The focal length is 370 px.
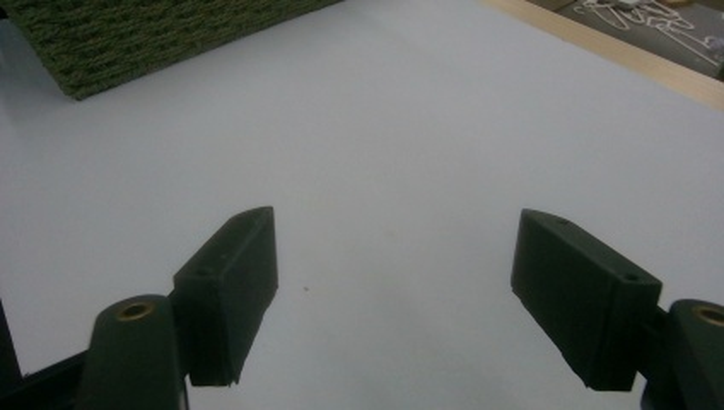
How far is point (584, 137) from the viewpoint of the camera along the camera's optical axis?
11.43 inches

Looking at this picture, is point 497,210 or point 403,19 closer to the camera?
point 497,210

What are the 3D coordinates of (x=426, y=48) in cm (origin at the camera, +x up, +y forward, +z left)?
(15.5, 36.7, -6.4)

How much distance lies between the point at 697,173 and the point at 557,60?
157mm

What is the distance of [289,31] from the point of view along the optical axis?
1.258 ft

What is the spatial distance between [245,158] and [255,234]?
201 millimetres

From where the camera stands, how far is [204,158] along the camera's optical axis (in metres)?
0.27

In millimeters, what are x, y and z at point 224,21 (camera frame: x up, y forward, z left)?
(176, 353, 131)

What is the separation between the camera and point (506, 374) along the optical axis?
0.18 meters

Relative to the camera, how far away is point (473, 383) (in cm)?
18.1

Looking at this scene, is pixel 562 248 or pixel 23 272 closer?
pixel 562 248

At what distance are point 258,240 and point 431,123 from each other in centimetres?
23.7

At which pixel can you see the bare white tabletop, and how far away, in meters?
(385, 154), 0.276 meters

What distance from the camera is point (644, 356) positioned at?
68 millimetres

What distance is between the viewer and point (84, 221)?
23.7cm

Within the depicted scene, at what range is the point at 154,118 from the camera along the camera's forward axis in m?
0.30

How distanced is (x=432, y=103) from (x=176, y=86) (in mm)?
223

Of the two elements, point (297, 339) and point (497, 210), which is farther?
point (497, 210)
